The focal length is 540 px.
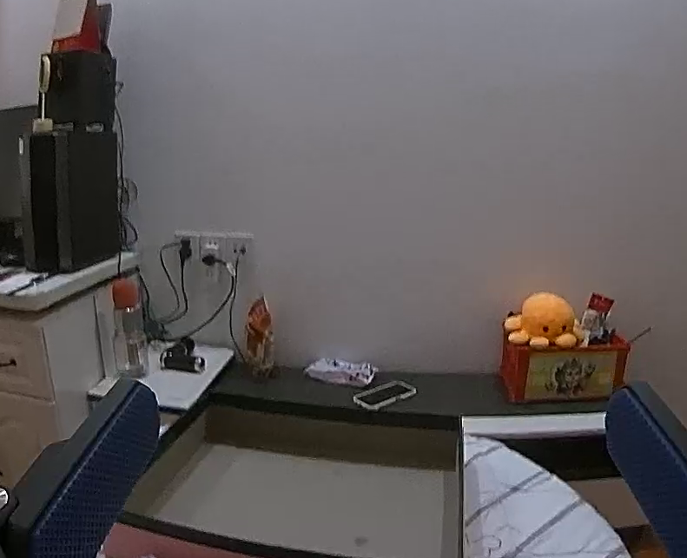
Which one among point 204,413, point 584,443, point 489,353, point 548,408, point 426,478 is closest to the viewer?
point 426,478

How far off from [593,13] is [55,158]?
5.031ft

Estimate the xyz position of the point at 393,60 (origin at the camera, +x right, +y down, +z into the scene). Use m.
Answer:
(0.134, -0.599, 1.383)

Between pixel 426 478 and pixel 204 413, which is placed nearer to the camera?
pixel 426 478

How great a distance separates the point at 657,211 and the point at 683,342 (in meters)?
0.449

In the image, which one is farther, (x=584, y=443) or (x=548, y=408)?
(x=548, y=408)

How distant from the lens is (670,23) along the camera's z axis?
1.265m

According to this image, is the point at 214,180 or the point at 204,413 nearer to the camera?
the point at 204,413

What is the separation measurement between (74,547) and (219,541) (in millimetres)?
304

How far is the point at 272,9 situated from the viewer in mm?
1382

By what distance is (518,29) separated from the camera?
4.354 ft

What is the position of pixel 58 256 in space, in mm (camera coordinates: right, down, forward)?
(-740, -45, 1253)

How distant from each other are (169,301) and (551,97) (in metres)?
1.276

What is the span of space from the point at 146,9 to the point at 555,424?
5.378ft

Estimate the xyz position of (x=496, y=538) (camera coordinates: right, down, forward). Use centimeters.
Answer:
(12.6, 22.5, 40.9)

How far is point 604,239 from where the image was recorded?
1435mm

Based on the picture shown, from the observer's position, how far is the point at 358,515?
453mm

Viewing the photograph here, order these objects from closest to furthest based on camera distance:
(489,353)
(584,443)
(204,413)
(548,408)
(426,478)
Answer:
(426,478) → (204,413) → (584,443) → (548,408) → (489,353)

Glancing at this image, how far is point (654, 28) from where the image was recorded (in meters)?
1.275

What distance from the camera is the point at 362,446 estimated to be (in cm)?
54.7

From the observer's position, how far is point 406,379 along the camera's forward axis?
1.513 meters

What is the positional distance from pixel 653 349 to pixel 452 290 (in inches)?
27.52

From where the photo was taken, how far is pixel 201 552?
1.127 ft
